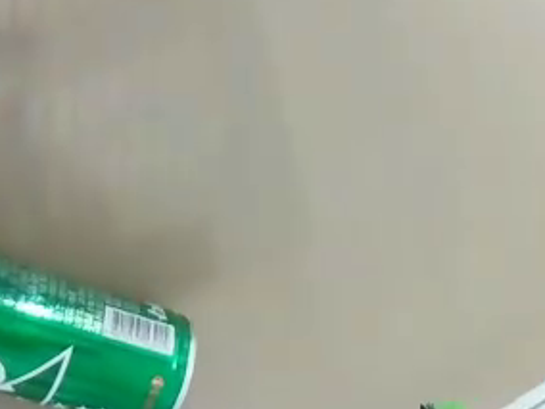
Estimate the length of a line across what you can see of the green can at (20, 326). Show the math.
Real span: about 4.9 cm
Edges: (0, 393), (38, 272)
Span in the image = sqrt((38 - 0)^2 + (393 - 272)^2) = 127 px
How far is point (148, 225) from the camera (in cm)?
30.7
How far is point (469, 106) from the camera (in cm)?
34.9
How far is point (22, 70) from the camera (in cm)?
27.6
